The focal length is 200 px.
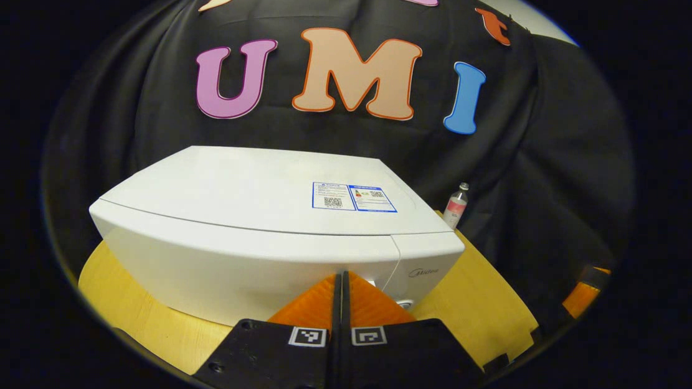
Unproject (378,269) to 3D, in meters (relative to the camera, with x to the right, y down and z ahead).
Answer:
(0.024, 0.063, 0.136)

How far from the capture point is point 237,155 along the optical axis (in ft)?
0.88

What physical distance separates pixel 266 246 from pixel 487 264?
0.56 m

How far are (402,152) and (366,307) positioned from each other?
1.764 feet

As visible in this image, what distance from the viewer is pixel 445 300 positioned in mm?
318

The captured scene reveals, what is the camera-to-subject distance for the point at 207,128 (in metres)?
0.51

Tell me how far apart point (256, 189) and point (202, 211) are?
63 millimetres

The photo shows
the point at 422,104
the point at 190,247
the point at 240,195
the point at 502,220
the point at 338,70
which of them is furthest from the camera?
the point at 502,220

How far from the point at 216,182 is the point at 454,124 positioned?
63.7 cm

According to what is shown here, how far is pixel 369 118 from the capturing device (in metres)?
0.51

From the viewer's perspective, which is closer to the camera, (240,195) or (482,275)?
(240,195)

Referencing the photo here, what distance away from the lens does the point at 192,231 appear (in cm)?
11.2

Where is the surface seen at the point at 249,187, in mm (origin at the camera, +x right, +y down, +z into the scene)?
(-98, -8, 186)

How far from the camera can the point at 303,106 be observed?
484 millimetres

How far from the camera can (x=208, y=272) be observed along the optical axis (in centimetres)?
11.7

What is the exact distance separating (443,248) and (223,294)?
0.20m

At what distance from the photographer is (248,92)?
1.506 ft

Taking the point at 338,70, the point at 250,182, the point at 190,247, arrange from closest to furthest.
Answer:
1. the point at 190,247
2. the point at 250,182
3. the point at 338,70

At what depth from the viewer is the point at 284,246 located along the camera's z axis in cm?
12.5

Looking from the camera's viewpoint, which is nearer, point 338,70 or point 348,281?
point 348,281

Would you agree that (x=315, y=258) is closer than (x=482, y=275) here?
Yes

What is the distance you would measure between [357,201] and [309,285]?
0.10 metres

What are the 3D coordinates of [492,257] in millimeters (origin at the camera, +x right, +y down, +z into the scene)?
(710, 352, 719)
